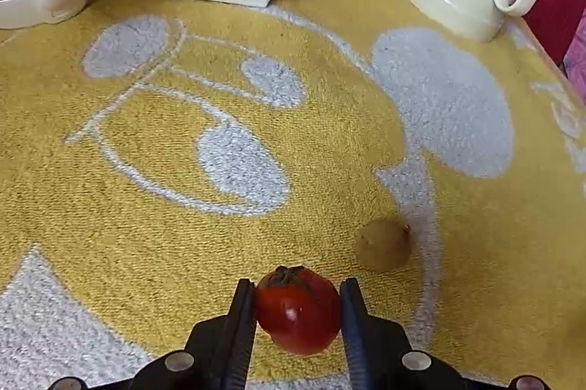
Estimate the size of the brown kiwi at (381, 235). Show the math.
Physical span ≈ 3.0 cm
Edges: (377, 217), (391, 271)
Span in the image = sqrt((391 - 377)^2 + (271 - 217)^2) = 56 px
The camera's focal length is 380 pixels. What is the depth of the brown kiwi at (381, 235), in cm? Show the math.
Depth = focal length * physical span / span in the image = 380 * 3.0 / 56 = 20.4 cm
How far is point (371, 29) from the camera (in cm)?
29.5
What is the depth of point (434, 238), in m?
0.209
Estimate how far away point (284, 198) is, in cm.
19.6
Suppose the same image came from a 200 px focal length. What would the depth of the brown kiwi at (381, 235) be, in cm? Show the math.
Depth = focal length * physical span / span in the image = 200 * 3.0 / 56 = 10.7 cm
